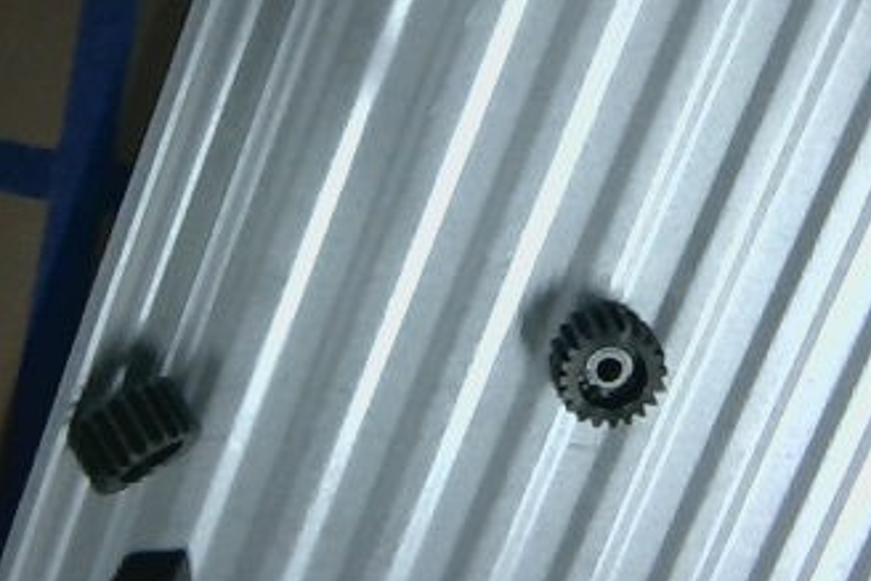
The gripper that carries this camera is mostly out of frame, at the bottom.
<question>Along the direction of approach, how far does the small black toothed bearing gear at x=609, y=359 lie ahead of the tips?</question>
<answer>Approx. 7.7 centimeters.</answer>
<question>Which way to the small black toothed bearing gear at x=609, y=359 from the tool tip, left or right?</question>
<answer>The small black toothed bearing gear at x=609, y=359? right.</answer>
